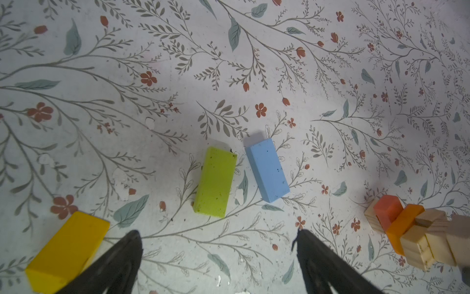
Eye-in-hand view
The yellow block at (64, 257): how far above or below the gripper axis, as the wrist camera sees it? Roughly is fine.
3 centimetres down
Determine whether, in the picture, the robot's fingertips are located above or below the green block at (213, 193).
below
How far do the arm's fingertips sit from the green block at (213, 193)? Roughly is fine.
approximately 7 centimetres
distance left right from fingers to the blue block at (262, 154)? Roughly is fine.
5 centimetres to the right
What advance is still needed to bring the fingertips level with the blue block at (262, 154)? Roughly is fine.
approximately 9 centimetres
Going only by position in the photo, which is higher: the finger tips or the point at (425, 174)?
the point at (425, 174)
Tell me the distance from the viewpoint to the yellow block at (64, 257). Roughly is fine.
approximately 12 centimetres
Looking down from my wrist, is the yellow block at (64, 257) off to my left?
yes
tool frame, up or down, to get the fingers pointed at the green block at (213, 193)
down
